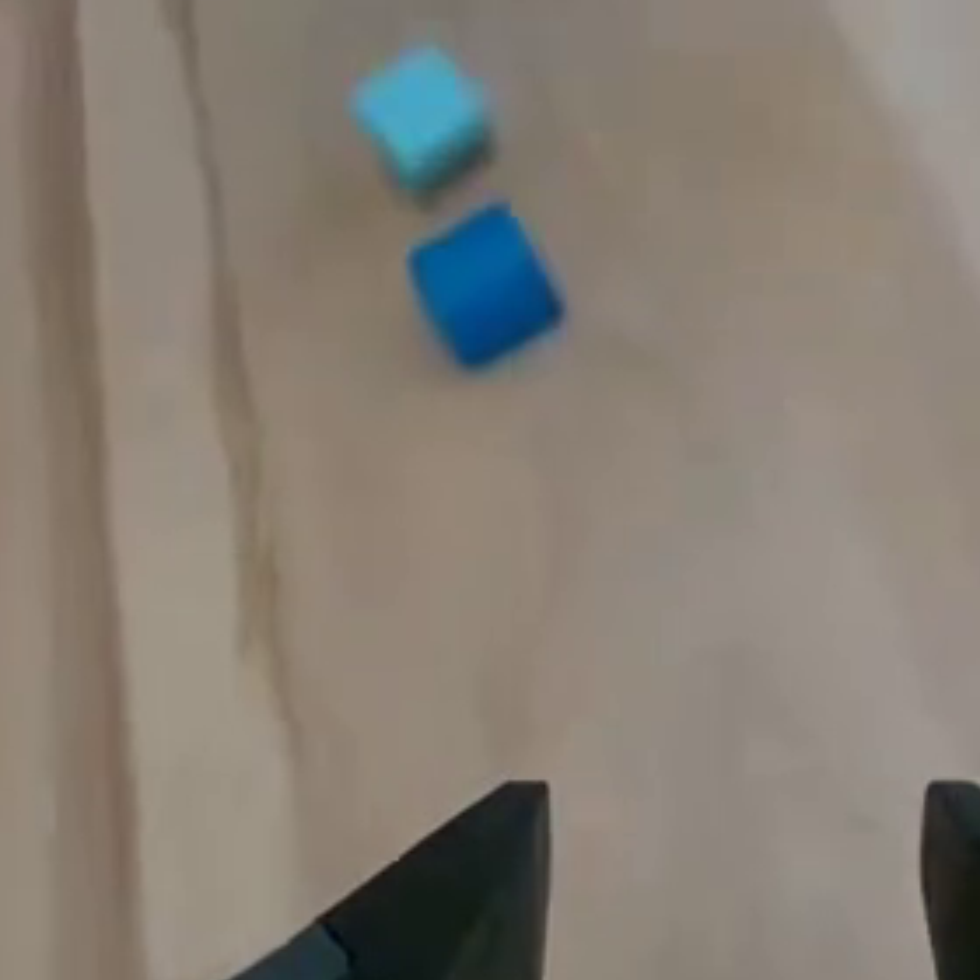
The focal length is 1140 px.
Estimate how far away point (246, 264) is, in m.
0.339
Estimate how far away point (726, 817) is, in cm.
23.4
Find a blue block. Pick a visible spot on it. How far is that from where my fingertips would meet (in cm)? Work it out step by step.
Where the fingertips would meet: at (744, 826), depth ≈ 10.9 cm
Blue block: at (477, 274), depth ≈ 28.4 cm
Forward = object depth − fingertip depth = 28.4 − 10.9 = 17.5 cm
Right of the fingertips ≈ -5.0 cm
Down from the fingertips ≈ -10.8 cm
Straight-line distance = √(forward² + right² + down²) = √(17.5² + (-5.0)² + (-10.8)²) = 21.2 cm
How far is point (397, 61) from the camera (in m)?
0.354
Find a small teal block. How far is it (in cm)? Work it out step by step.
Pixel: (425, 113)
Edge pixels: (380, 148), (475, 82)
Size in pixels = √((475 − 380)² + (148 − 82)²) = 116 px
Physical size ≈ 3.2 cm
Depth = focal length × physical size ÷ size in pixels = 1140 × 3.2 ÷ 116 = 31.4 cm
